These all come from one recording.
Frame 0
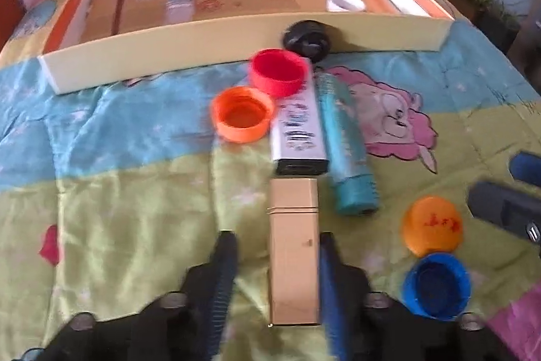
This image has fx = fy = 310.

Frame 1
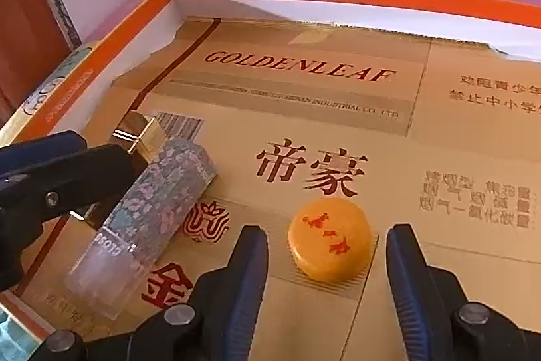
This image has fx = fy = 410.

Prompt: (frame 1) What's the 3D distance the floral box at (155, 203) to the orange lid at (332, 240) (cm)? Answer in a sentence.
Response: The distance separating the floral box at (155, 203) and the orange lid at (332, 240) is roughly 7.0 centimeters.

